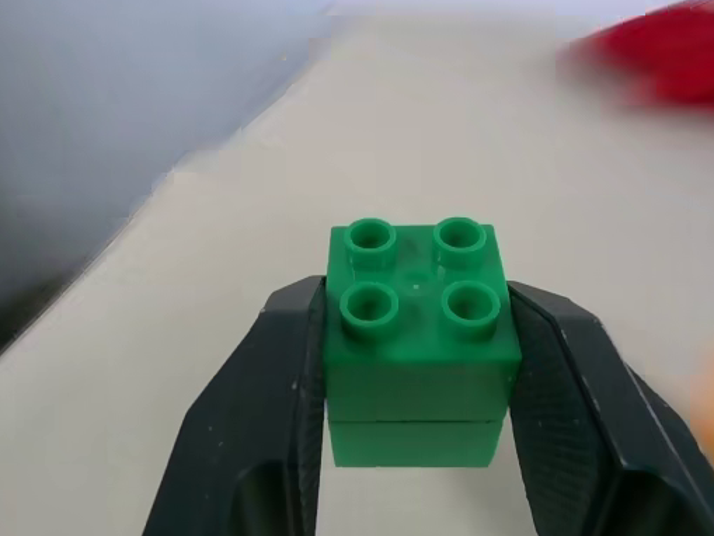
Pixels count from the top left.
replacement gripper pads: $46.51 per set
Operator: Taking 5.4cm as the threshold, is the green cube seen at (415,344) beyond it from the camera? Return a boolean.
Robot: True
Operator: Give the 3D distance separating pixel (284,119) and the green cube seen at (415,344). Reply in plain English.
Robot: approx 27.2cm
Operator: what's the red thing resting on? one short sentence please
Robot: the red thing is on the pale, off-white surface.
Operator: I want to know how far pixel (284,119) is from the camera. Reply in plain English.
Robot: 33.4cm.
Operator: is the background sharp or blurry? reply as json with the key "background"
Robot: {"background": "blurry"}
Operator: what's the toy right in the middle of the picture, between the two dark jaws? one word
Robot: brick
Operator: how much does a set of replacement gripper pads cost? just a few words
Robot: $46.51 per set
